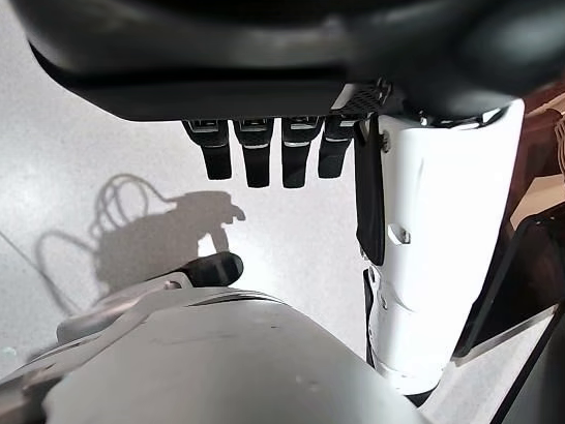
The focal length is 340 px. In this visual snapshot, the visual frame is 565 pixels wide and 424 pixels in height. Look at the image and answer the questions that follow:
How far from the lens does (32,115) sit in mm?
315

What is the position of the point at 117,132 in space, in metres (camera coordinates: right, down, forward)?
(-0.169, -0.081, 0.338)

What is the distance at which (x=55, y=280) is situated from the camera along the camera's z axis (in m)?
0.313

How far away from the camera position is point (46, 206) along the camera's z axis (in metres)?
0.315

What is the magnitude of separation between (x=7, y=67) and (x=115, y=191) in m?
0.152

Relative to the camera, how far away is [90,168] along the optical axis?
12.93 inches

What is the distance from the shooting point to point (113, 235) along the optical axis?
0.331 m

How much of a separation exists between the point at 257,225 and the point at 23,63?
0.919 ft

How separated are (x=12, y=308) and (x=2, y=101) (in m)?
0.195

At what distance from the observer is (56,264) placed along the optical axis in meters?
0.315

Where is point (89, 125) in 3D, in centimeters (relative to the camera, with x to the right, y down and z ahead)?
(-19.4, -8.7, 33.0)

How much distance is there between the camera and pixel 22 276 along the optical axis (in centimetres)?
30.6

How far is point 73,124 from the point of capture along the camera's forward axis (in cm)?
32.6

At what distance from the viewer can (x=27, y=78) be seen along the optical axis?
31.5cm

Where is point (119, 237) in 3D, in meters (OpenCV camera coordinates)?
(-0.164, 0.025, 0.333)
